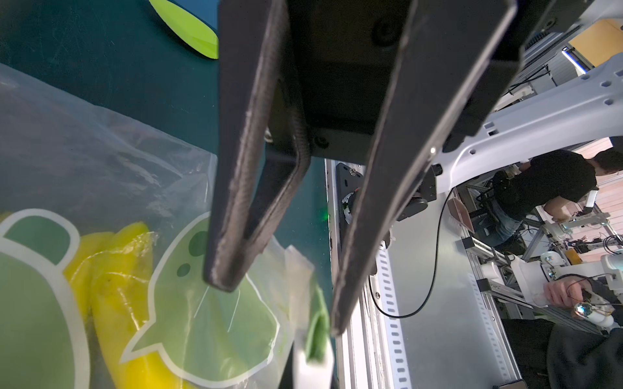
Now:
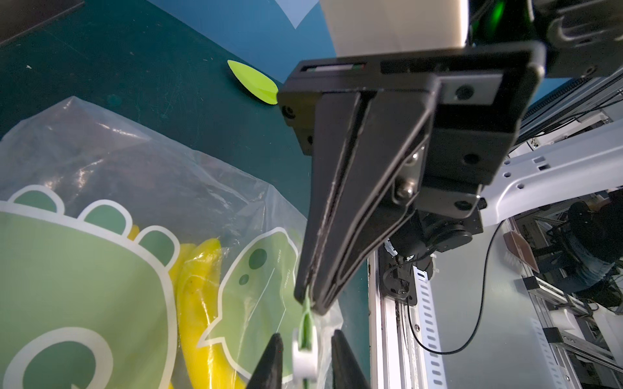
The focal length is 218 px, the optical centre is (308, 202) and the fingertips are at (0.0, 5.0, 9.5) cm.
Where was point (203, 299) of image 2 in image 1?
[127, 300]
